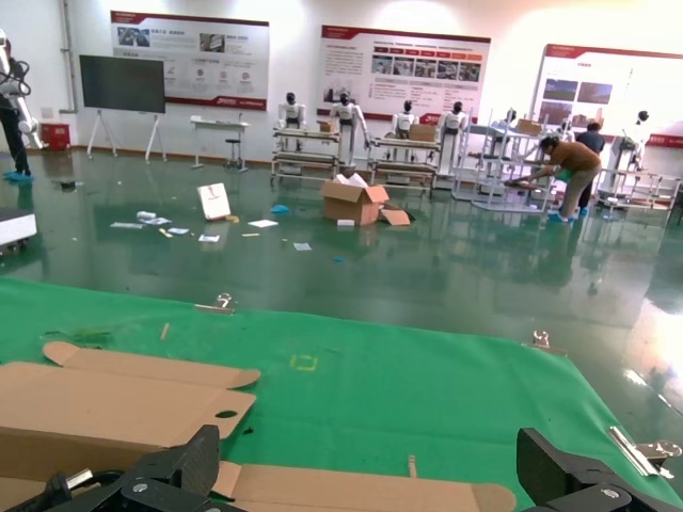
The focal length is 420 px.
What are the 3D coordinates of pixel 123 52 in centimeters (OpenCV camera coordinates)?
(-294.1, -275.0, 551.6)

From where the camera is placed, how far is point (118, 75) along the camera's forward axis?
18.529 ft

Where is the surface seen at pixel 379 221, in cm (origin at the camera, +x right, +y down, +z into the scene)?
(35.5, -37.3, 418.0)

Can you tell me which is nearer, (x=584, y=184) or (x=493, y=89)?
(x=584, y=184)

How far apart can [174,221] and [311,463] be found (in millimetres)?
3768

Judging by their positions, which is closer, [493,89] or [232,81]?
[493,89]

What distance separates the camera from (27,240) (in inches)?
121.52

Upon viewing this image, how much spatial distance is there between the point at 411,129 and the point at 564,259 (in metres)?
2.66

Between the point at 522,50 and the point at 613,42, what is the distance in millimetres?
938

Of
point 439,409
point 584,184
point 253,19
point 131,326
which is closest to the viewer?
point 439,409

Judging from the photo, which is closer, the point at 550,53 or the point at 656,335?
the point at 656,335

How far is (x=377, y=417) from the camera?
0.52 metres

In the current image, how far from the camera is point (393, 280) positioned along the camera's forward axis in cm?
270.8

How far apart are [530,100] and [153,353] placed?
5.33 meters

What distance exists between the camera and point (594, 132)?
451.4 centimetres

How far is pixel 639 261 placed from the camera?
3.39 m

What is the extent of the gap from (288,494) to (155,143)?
6.47 m

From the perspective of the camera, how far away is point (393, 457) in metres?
0.46

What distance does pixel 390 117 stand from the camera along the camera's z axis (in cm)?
521.9

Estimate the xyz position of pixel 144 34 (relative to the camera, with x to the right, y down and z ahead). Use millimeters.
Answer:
(-2597, -2925, 5393)

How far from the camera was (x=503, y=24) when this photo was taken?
15.420 feet

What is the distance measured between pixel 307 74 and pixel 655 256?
4.22 metres

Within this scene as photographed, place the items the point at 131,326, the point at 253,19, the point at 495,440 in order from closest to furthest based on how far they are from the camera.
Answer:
the point at 495,440 < the point at 131,326 < the point at 253,19
